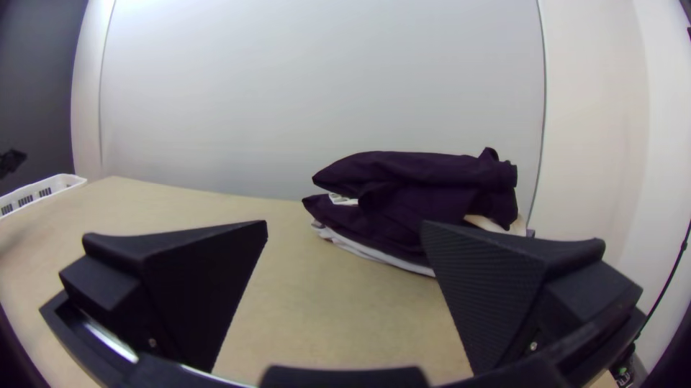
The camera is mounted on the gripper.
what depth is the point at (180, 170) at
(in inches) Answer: 28.9in
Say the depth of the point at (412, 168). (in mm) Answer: 322mm
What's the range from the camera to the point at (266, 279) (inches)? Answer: 11.3in
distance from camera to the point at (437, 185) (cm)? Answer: 29.8cm
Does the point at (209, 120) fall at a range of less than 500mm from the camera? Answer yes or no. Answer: no
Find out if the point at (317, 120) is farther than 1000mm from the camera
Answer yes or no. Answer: no
